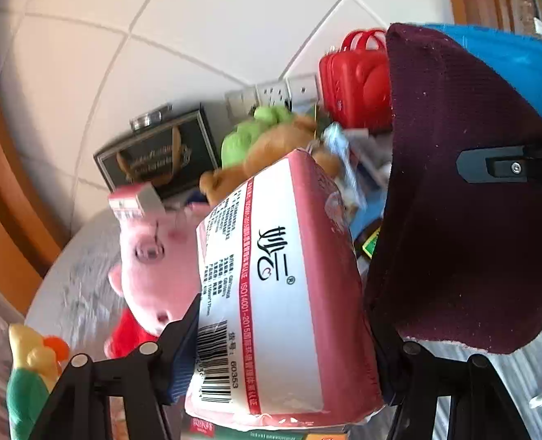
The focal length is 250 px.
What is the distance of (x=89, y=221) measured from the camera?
1.969 ft

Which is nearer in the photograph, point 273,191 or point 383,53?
point 273,191

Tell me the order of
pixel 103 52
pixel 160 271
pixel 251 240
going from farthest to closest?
pixel 103 52 > pixel 160 271 > pixel 251 240

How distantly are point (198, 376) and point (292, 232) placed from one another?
0.070m

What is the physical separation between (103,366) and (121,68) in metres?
0.658

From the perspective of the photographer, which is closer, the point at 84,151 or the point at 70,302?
the point at 70,302

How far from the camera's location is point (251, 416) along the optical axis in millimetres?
65

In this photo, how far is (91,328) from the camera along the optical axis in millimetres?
301

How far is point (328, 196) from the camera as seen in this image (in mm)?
108

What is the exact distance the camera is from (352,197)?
0.301 metres

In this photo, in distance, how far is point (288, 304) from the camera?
79mm

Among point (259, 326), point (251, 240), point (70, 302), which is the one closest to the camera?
point (259, 326)

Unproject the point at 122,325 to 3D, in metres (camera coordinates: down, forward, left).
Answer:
(0.104, 0.205, 0.151)

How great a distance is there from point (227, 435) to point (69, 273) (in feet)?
1.664

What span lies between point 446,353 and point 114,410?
0.344 meters

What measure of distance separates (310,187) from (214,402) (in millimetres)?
96

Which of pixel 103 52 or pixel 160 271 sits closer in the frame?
pixel 160 271

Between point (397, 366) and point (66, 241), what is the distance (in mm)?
848

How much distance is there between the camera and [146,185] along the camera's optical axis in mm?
445

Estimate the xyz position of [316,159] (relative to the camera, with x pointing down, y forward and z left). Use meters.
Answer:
(-0.071, 0.285, -0.053)

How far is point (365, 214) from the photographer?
0.312 metres

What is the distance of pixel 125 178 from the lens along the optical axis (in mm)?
497

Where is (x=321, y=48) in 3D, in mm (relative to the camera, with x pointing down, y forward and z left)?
(-470, 563, -133)
